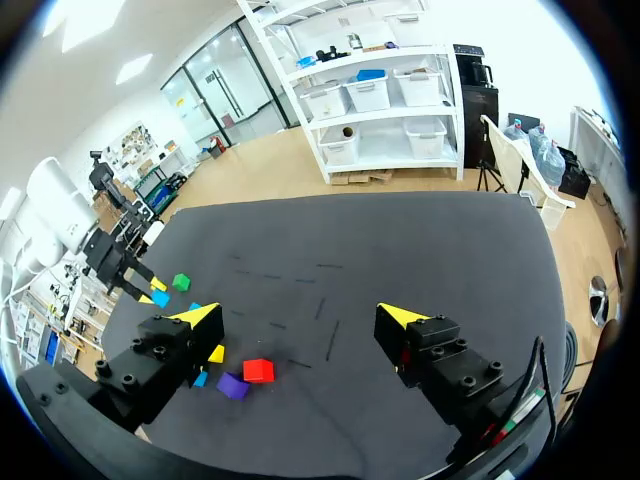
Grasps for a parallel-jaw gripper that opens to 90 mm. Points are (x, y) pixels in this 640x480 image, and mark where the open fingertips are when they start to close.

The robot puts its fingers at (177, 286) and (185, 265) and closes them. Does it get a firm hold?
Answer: No

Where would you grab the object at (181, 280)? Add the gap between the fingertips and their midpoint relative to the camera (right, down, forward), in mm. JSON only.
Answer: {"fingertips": [[180, 295], [187, 274]], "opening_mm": 61, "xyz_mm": [-296, 126, 442]}

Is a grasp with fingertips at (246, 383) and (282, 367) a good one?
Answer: No

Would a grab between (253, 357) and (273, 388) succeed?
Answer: Yes

